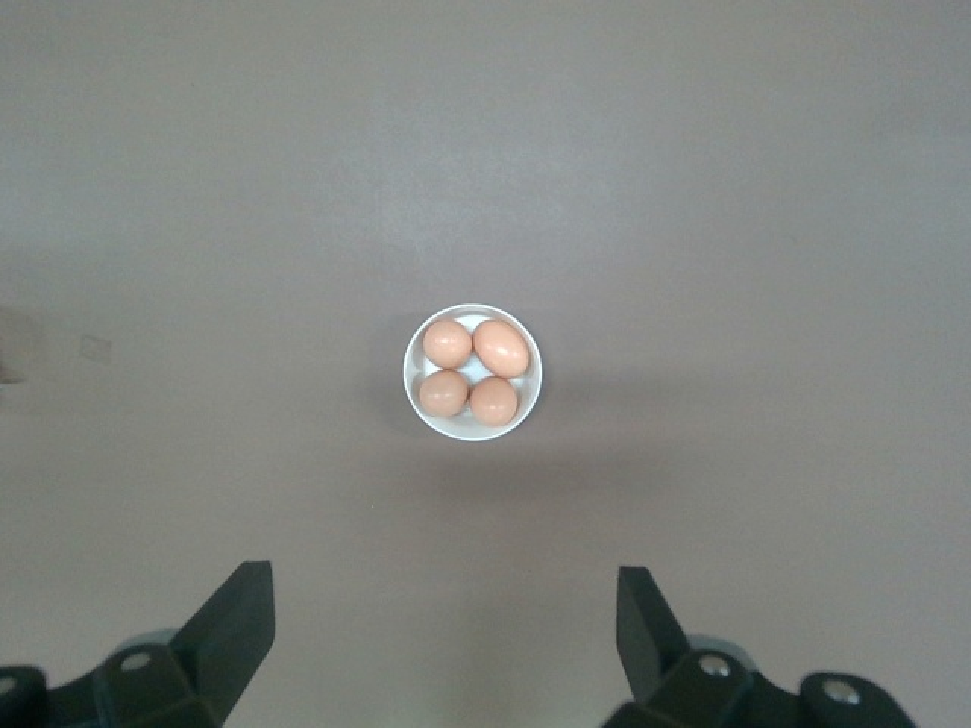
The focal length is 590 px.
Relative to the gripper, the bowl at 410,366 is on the left.
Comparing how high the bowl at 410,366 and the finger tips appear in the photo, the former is higher.
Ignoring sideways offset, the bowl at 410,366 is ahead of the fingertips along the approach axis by 35.7 cm.
